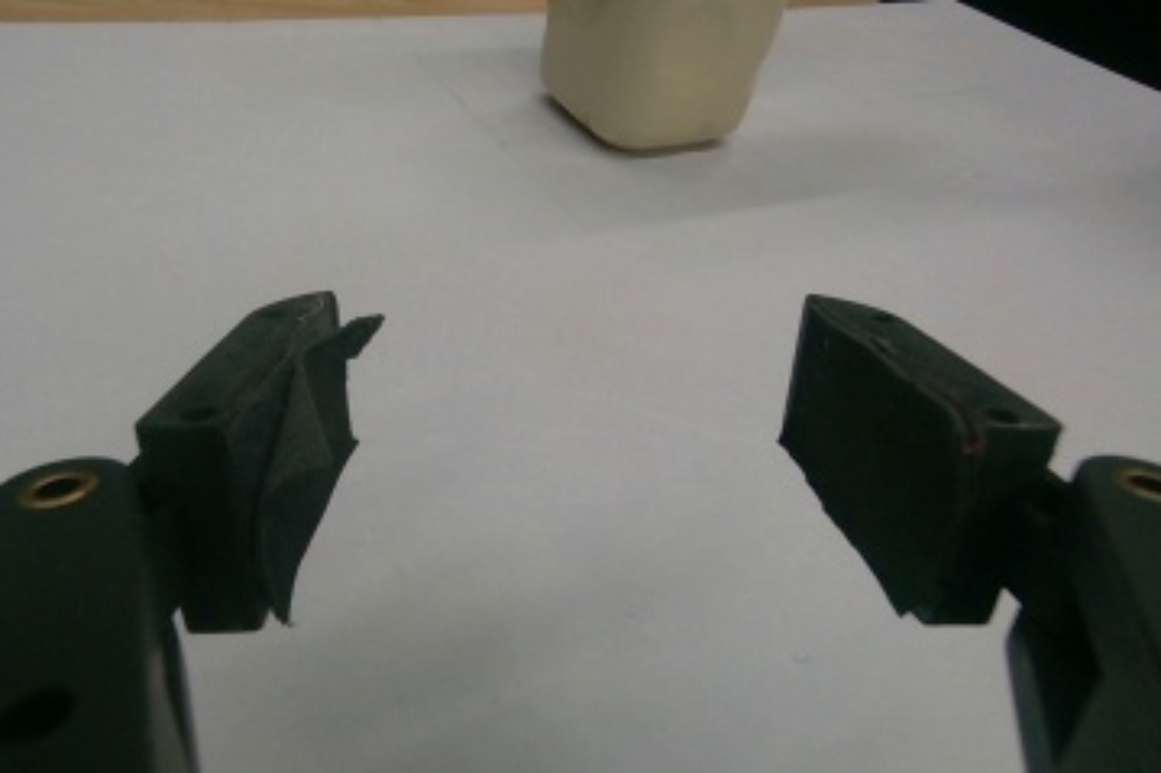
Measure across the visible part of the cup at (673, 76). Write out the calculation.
Actual span ~ 9.5 cm
Edges: (541, 76), (755, 76)
Apparent span = 755 - 541 = 214 px
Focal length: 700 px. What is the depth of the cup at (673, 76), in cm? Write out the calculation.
Depth = focal length * actual span / apparent span = 700 * 9.5 / 214 = 31.1 cm
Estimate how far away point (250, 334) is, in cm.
9.4
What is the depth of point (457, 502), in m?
0.17
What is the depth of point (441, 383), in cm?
19.9
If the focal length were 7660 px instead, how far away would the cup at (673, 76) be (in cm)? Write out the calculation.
Depth = focal length * actual span / apparent span = 7660 * 9.5 / 214 = 340.0 cm
